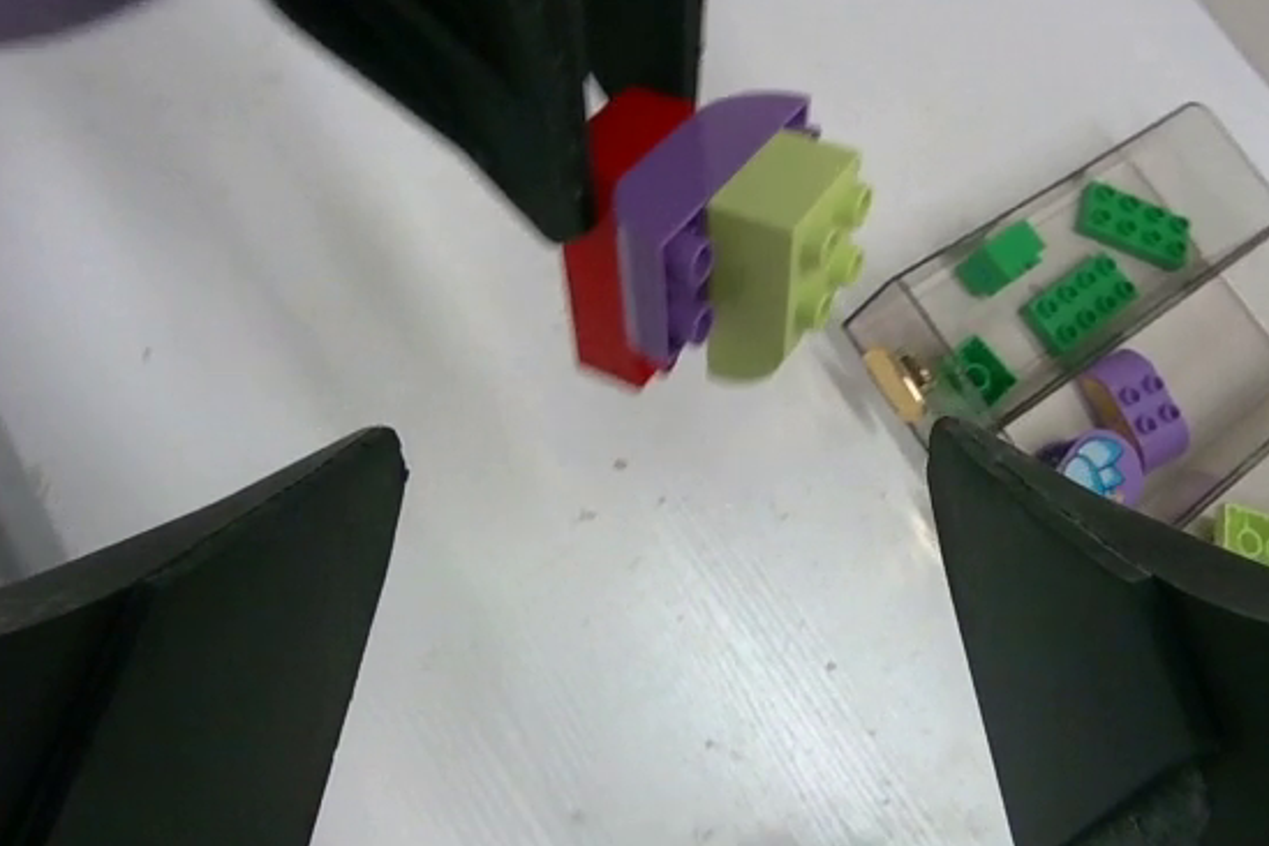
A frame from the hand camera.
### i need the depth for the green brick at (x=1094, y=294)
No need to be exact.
It's roughly 49 centimeters from the lens.

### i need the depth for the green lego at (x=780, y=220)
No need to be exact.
It's roughly 17 centimeters from the lens.

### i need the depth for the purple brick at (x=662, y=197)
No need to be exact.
It's roughly 18 centimeters from the lens.

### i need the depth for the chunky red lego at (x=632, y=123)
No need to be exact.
It's roughly 20 centimeters from the lens.

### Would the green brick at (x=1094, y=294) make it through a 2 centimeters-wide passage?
nope

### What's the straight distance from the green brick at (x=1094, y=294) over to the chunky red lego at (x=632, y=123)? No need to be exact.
Around 36 centimeters, point to point.

